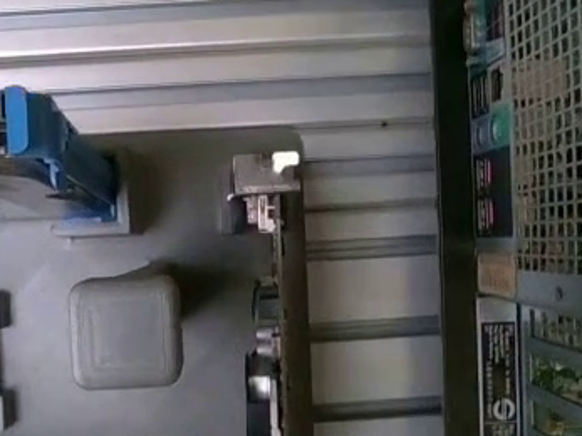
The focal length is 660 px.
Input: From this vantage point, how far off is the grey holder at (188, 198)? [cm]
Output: about 31.3 centimeters
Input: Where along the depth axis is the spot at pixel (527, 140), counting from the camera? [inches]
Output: about 10.4 inches
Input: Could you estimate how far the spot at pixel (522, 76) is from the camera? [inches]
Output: about 10.4 inches
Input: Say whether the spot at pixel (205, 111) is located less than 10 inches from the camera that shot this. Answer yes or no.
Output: no
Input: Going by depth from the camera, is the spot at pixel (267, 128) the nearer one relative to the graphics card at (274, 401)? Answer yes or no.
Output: no
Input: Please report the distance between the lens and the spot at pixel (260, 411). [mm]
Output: about 237 millimeters
